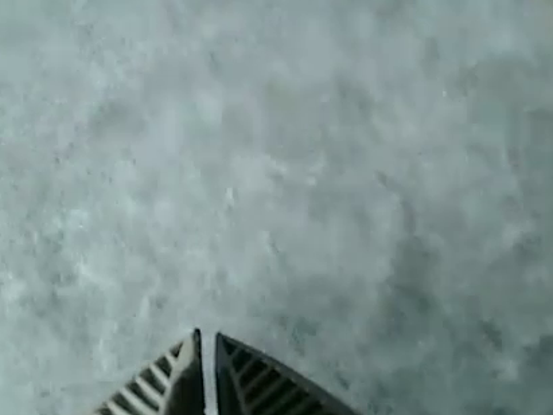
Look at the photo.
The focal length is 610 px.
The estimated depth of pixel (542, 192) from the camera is 14 centimeters.
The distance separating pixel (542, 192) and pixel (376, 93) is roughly 5 centimeters.
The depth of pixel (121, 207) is 16 centimeters.
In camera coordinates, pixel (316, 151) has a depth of 15 centimeters.
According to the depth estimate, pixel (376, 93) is 16 centimeters from the camera.
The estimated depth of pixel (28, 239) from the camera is 16 centimeters.
